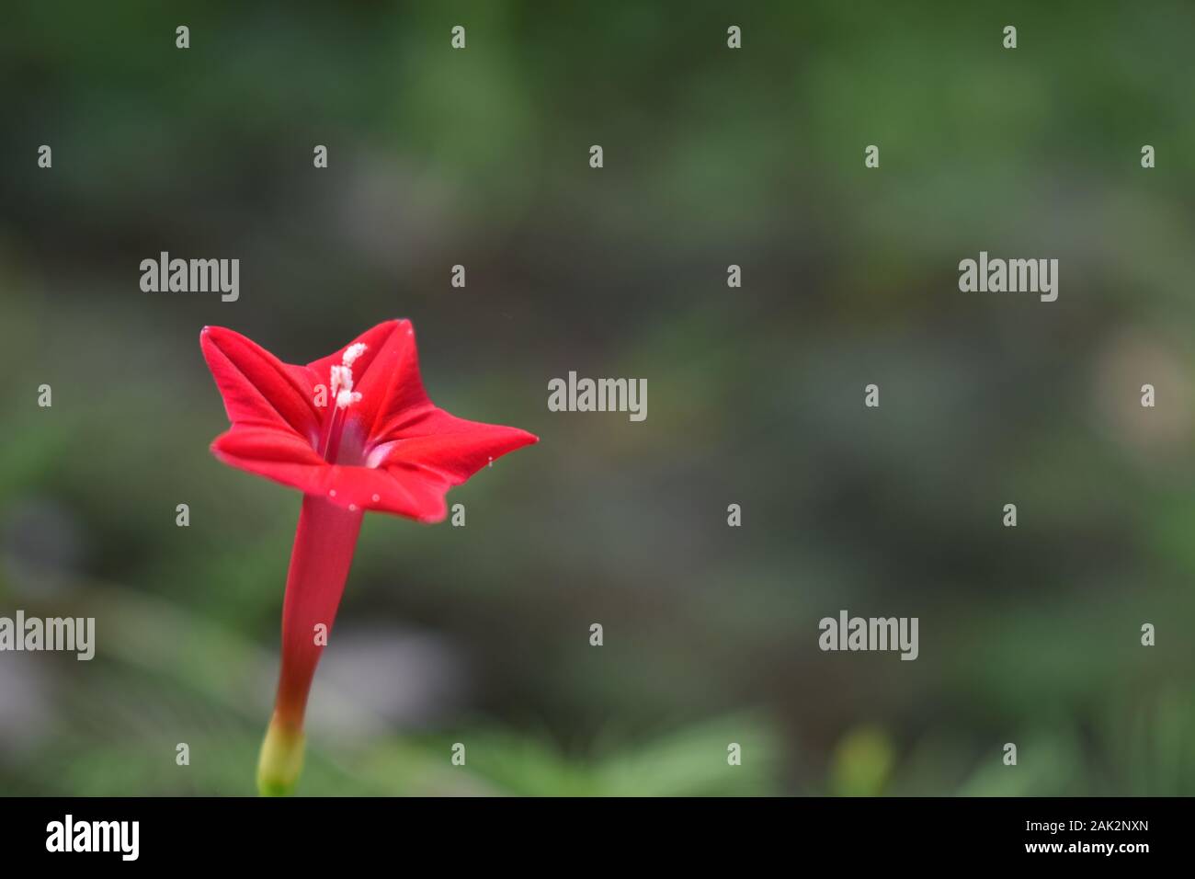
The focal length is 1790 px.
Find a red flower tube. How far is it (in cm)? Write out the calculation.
Position in the image: (339, 478)
Endpoints: (282, 791), (369, 331)
Apparent size = √((369 - 282)² + (791 - 331)²) = 468 px
Real size ≈ 3.1 cm
Depth = focal length · real size / apparent size = 1790 · 3.1 / 468 = 11.9 cm
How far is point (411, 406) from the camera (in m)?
0.125
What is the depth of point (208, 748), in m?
0.164
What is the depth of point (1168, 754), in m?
0.158
